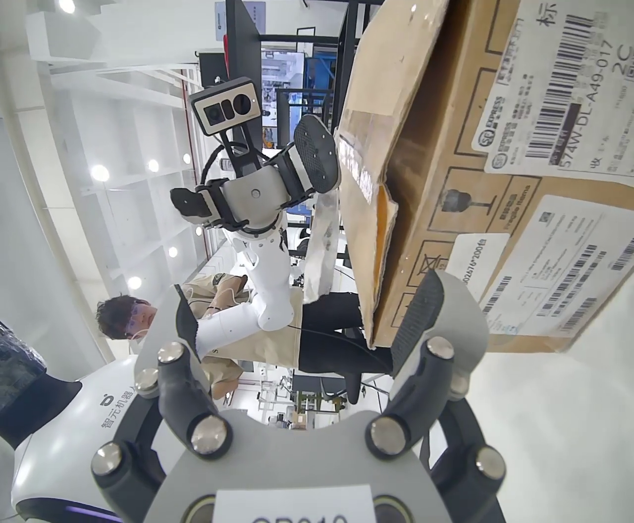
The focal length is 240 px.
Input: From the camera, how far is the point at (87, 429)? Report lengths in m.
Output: Roughly 0.321 m.
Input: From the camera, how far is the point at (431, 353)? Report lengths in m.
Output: Roughly 0.069 m.
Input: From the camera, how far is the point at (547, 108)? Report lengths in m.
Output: Roughly 0.090 m.
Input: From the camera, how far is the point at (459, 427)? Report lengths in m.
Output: Roughly 0.070 m.
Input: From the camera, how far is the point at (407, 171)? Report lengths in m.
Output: Roughly 0.126 m.
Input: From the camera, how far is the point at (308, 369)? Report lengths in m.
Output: Roughly 0.897 m.
